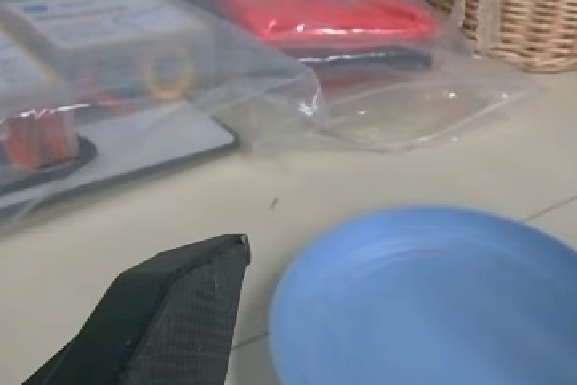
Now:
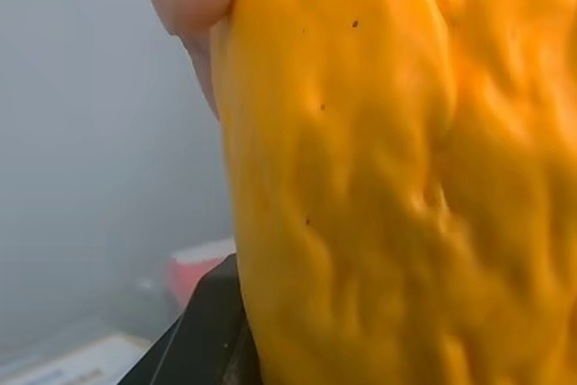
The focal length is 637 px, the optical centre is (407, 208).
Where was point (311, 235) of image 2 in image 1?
out of view
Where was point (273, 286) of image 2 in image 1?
out of view
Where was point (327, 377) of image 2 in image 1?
out of view
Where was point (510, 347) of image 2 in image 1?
out of view
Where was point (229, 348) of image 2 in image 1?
on the gripper
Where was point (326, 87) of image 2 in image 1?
out of view
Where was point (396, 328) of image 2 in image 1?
out of view
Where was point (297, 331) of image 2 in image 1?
out of view
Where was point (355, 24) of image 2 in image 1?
out of view
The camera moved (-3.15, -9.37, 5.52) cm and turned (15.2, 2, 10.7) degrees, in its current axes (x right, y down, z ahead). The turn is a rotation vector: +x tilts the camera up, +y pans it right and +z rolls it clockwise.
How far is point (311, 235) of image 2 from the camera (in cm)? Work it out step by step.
Same point in image 1: out of view, so can't triangulate
Estimated depth ≈ 5.8 cm
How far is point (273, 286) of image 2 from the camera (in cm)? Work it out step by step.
Same point in image 1: out of view, so can't triangulate
Estimated depth ≈ 6.2 cm
